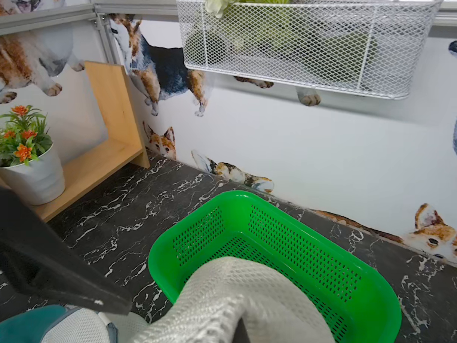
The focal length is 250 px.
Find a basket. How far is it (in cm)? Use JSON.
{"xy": [341, 44], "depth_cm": 35.3}
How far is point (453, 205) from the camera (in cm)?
50.2
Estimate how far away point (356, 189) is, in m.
0.593
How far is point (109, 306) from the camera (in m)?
0.135
